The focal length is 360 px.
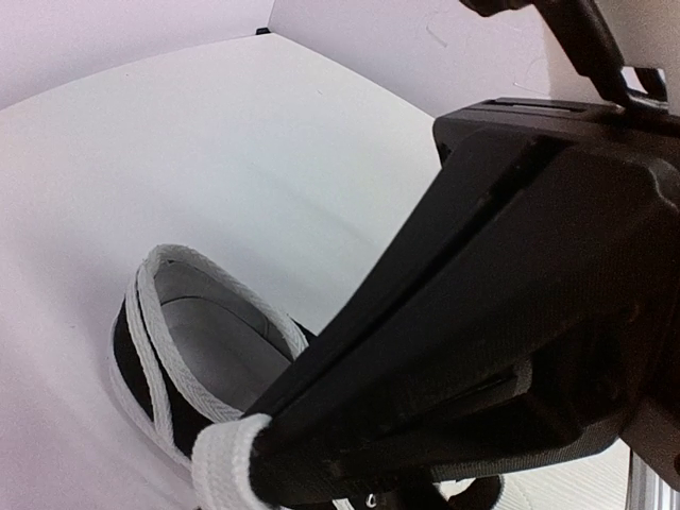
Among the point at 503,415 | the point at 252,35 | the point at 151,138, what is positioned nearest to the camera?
the point at 503,415

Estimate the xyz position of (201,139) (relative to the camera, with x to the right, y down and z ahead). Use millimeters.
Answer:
(-119, -101, 310)

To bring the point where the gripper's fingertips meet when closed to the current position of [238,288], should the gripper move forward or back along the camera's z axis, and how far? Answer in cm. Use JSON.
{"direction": "forward", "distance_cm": 3.8}

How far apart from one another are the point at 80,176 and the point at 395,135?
354 mm

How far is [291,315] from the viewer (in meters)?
0.22

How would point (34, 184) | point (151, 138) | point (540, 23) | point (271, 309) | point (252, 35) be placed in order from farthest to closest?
point (252, 35) → point (540, 23) → point (151, 138) → point (34, 184) → point (271, 309)

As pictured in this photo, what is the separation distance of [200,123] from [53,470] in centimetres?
31.1

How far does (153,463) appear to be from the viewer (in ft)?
0.46

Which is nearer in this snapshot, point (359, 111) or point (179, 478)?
point (179, 478)

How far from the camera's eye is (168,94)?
0.35 meters

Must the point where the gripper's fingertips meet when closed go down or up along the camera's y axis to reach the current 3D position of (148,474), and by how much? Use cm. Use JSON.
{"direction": "down", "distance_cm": 5.6}

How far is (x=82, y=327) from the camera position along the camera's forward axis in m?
0.17

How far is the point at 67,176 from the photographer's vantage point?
0.758ft

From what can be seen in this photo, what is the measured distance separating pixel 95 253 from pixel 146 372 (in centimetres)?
13.3

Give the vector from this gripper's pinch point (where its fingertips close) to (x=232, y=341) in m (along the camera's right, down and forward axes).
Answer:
(-0.045, -0.010, 0.067)

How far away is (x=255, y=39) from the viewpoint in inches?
20.89

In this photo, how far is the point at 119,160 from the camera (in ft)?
0.85

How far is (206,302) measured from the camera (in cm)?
15.9

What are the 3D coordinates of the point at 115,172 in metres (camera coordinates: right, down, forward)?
(-0.171, -0.061, 0.250)

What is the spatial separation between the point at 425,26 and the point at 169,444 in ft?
1.97

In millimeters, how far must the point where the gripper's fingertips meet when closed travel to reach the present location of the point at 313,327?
131

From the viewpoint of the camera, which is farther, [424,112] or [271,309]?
[424,112]

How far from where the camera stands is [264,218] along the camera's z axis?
0.27 m

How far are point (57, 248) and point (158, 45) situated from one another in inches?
14.28

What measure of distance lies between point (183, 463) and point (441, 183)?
139 millimetres

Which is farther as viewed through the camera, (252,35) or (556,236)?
(252,35)

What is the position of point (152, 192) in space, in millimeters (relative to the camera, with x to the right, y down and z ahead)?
(-134, -42, 250)
